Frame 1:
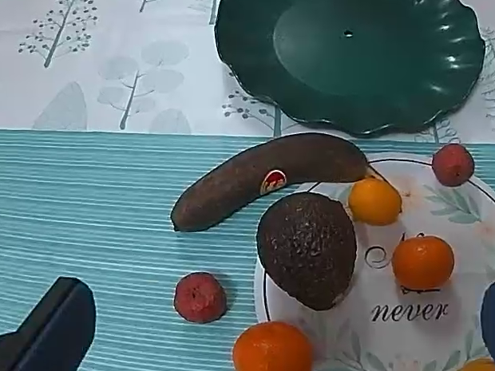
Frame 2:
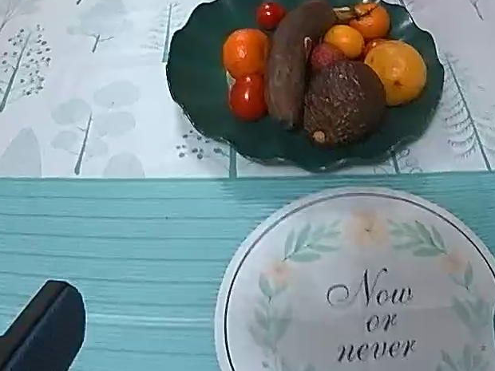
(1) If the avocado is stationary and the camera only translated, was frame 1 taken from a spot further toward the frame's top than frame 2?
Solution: yes
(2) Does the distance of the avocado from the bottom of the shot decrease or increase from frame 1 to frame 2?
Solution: increase
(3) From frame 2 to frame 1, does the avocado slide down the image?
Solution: yes
